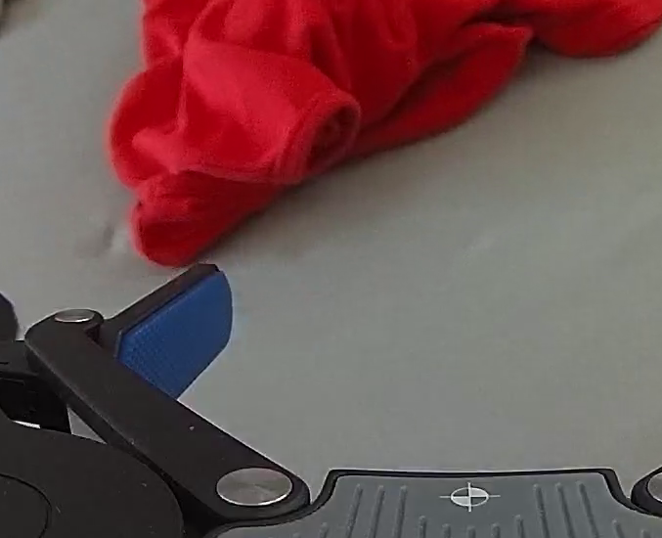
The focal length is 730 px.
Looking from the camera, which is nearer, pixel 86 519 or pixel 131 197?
pixel 86 519

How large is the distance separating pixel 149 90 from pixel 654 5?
272 millimetres

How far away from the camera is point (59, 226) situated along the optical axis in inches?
14.98

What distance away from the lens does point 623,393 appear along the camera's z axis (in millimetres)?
247

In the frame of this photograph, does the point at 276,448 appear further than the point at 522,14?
No

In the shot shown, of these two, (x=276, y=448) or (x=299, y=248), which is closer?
(x=276, y=448)

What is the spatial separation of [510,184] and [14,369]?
25.7cm

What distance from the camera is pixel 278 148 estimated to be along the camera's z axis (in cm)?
29.9

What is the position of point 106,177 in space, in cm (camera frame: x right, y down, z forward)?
(-12.6, -4.6, 39.2)

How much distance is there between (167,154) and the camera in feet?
1.096

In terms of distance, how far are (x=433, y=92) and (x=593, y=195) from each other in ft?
0.294

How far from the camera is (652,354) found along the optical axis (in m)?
0.250

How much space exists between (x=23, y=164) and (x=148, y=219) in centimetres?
14.8

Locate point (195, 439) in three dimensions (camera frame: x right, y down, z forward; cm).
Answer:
(-1.4, 1.8, 7.3)

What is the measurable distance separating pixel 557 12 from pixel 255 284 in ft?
0.623

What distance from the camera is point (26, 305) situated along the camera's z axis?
355 mm

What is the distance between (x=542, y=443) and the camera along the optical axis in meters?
0.247

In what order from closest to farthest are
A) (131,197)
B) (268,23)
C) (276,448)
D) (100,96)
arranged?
1. (276,448)
2. (268,23)
3. (131,197)
4. (100,96)

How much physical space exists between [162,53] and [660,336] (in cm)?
30.8

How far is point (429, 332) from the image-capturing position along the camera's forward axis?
285mm

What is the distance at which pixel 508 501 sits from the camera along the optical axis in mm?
59

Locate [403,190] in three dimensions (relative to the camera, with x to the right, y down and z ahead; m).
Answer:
(0.033, -0.036, 0.326)

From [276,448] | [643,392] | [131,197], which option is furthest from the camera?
[131,197]
